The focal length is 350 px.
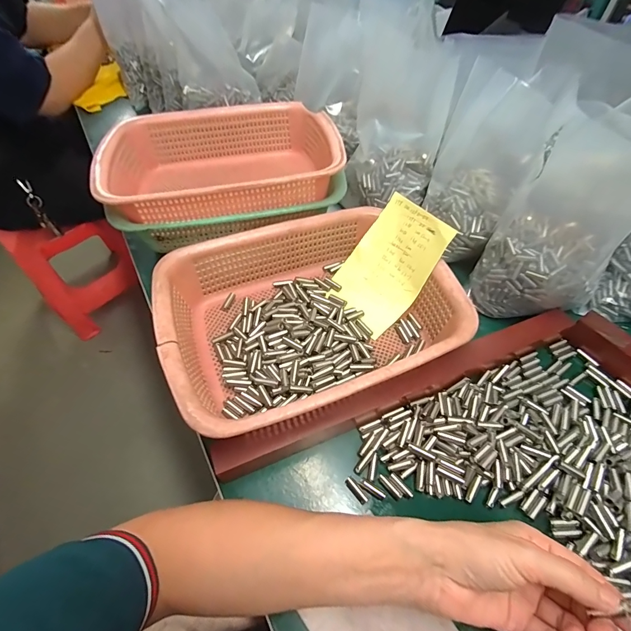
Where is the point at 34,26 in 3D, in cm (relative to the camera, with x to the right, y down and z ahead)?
(-71.4, -73.5, 89.5)

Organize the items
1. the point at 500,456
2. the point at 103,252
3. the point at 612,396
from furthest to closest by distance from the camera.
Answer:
the point at 103,252 → the point at 612,396 → the point at 500,456

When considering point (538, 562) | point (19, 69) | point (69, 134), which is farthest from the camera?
point (69, 134)

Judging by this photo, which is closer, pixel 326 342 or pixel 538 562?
pixel 538 562

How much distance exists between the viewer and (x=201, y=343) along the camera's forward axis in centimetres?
38.9

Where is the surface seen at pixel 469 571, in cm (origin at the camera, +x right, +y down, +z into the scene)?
(9.5, 15.9, 21.8)

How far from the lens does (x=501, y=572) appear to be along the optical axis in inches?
8.39

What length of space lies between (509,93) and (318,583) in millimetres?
464

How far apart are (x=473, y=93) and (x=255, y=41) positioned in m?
0.384

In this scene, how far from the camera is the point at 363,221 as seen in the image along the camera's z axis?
442 mm

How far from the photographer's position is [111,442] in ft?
4.149

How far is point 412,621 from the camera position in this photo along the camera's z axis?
261mm

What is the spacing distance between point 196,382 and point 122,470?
3.835 ft

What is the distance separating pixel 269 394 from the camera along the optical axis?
1.133ft

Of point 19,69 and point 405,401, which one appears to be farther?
point 19,69

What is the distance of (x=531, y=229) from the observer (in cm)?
38.5

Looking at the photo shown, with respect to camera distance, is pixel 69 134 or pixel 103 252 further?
pixel 103 252

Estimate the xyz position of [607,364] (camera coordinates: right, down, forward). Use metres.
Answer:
(0.321, 0.054, 0.387)

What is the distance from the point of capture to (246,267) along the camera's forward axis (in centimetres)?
42.7

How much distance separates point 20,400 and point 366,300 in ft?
4.383

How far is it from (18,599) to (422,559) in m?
0.230

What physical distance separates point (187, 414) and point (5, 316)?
1584mm

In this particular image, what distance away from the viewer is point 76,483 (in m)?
1.200
